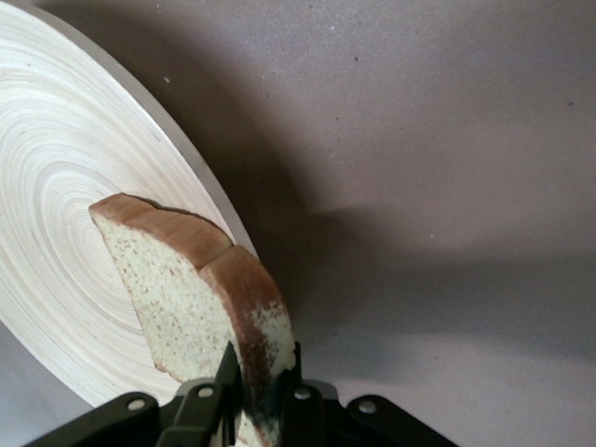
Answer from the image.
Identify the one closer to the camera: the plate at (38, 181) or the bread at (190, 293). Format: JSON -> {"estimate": "bread"}
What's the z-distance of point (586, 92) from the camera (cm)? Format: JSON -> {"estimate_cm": 11.3}
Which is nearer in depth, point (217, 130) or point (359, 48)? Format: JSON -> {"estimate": "point (359, 48)"}
